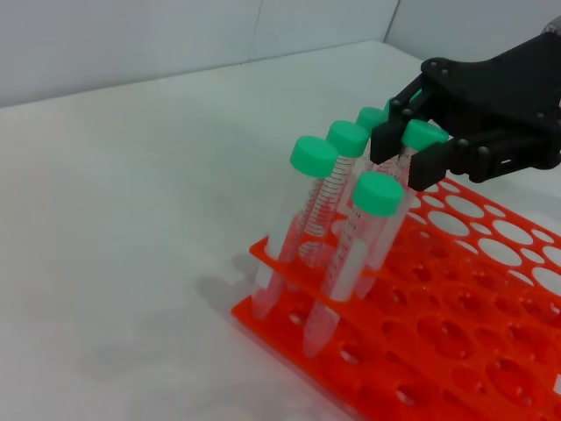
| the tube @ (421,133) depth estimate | 278 millimeters |
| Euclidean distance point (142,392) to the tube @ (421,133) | 189 millimeters |
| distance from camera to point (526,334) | 301 millimeters |
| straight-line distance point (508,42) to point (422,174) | 665 millimeters |
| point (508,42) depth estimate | 815 millimeters |
